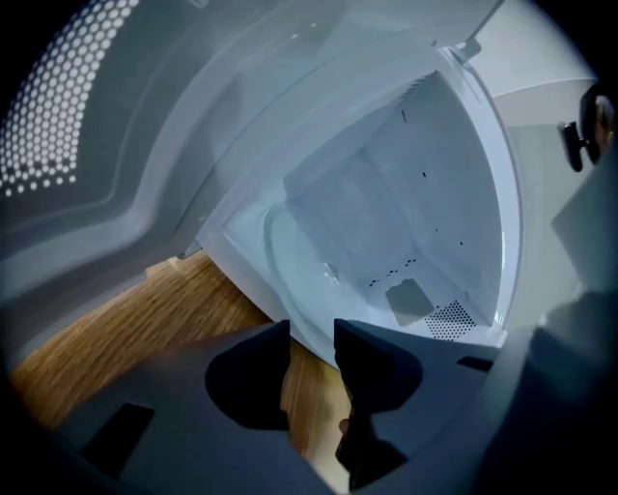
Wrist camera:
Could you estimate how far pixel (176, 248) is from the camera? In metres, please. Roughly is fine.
0.07 metres
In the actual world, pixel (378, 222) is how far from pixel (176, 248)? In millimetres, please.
331 millimetres
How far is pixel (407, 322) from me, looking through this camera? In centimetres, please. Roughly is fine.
20 centimetres
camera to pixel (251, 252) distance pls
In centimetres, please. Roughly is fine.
10 centimetres
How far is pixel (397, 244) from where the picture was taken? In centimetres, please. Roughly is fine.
31 centimetres
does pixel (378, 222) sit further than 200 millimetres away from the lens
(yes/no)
yes
